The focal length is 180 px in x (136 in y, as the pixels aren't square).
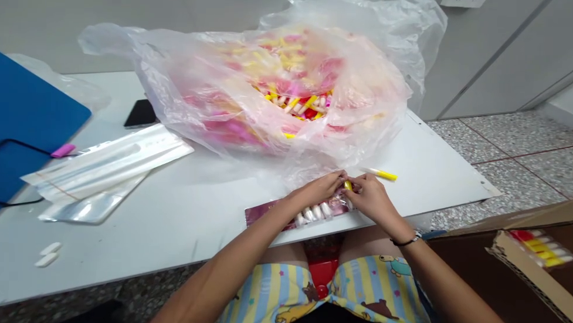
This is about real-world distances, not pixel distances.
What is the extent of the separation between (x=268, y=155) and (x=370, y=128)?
230 mm

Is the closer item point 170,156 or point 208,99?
point 208,99

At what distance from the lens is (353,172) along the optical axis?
407mm

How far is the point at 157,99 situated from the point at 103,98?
52.9 centimetres

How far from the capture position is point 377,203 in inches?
11.06

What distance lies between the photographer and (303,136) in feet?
0.983

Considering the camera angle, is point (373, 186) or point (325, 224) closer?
point (373, 186)

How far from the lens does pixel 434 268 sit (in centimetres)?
22.7

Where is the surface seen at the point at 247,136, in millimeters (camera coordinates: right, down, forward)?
(-79, -70, 400)

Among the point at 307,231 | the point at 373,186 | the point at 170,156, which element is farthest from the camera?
the point at 170,156

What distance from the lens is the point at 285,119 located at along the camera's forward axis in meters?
0.384

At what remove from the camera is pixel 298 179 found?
329mm

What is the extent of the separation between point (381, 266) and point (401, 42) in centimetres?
71.7

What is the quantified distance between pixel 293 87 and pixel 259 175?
11.97 inches

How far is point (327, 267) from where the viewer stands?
462mm

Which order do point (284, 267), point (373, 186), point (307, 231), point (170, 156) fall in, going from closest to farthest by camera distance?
point (373, 186)
point (307, 231)
point (284, 267)
point (170, 156)

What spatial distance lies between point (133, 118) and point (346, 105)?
587mm

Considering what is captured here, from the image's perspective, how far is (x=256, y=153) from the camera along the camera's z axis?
41.4 centimetres

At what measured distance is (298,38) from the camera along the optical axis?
1.725ft

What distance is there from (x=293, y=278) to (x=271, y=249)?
7.9 centimetres

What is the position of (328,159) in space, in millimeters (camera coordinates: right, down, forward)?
(77, -5, 333)

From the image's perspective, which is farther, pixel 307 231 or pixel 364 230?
pixel 364 230

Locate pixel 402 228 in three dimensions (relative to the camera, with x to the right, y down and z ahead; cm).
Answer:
(17.0, 13.1, 25.3)
